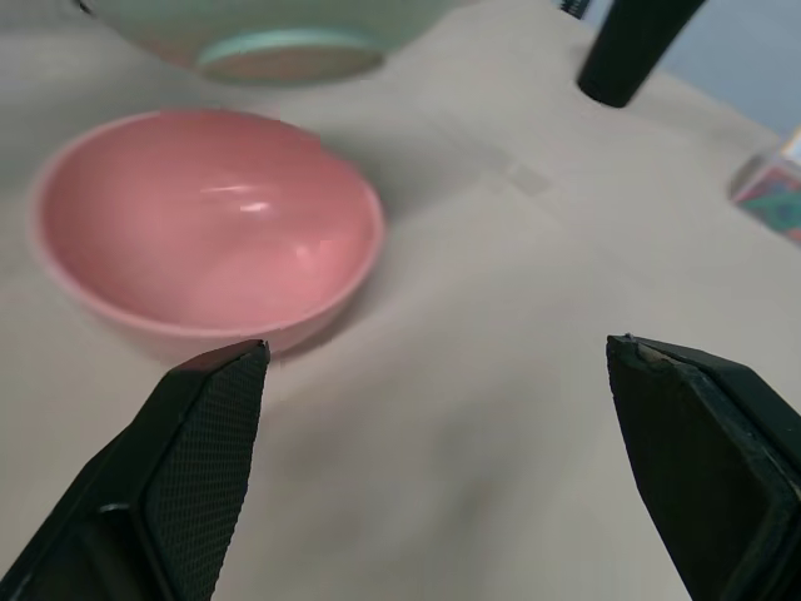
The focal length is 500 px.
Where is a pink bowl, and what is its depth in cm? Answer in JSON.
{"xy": [207, 231], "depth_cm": 25.6}
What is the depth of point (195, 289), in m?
0.238
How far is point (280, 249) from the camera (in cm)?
26.3
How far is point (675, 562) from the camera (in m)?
0.073
